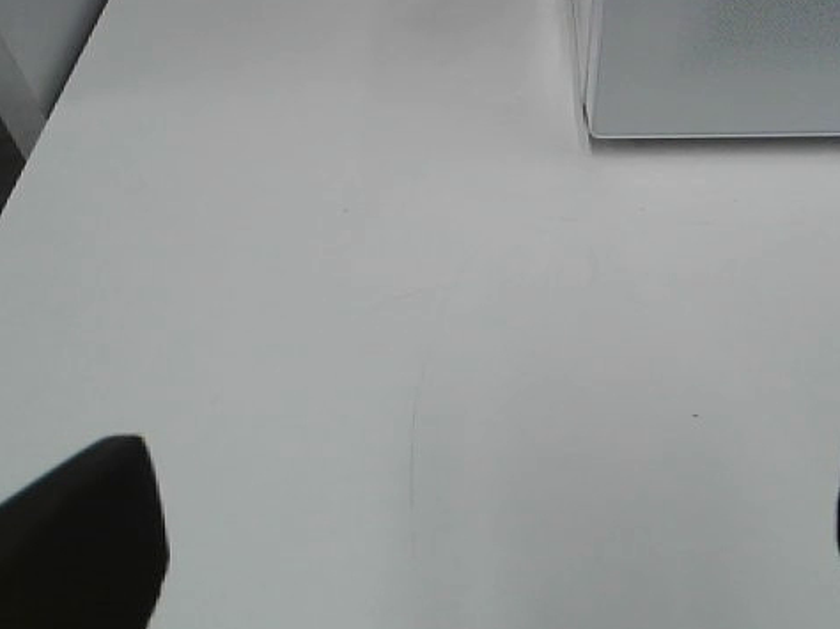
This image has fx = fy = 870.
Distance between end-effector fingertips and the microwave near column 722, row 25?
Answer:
Roughly 15.8 in
